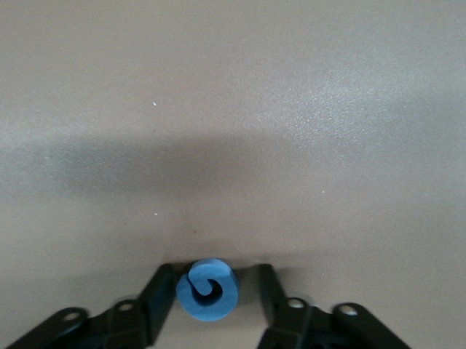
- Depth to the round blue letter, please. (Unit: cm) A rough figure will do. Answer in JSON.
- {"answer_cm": 15}
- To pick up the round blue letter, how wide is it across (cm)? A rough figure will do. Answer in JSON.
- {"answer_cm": 3}
